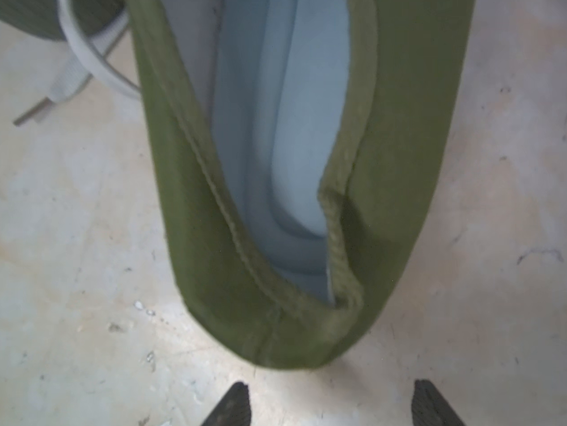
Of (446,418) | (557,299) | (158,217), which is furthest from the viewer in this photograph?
(158,217)

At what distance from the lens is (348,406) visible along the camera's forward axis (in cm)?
11.5

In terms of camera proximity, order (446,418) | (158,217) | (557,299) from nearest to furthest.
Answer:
(446,418)
(557,299)
(158,217)

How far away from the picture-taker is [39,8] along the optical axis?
12.7 centimetres

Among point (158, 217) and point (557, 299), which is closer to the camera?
point (557, 299)

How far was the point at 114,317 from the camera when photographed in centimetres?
14.4

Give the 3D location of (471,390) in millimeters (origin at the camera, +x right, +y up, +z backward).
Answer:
(71, -63, -104)

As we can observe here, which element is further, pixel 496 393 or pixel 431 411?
pixel 496 393

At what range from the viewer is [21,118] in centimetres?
15.9

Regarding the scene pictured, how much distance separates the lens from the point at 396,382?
0.364ft

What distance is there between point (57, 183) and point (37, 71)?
0.162ft

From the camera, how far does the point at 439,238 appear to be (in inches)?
4.32

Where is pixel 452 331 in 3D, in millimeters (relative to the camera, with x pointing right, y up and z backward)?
(65, -43, -107)

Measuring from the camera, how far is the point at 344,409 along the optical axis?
0.379 feet

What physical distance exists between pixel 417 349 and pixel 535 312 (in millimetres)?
46

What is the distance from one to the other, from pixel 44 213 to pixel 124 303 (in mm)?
54

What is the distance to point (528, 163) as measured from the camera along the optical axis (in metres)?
0.102

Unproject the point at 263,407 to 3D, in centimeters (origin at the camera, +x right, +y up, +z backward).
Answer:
(-0.7, -7.3, -12.4)

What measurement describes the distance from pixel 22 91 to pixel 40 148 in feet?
0.087

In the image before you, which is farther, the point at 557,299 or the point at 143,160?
the point at 143,160

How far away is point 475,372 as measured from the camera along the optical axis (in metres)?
0.104

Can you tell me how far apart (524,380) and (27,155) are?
22.8 centimetres

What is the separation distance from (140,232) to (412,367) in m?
0.125
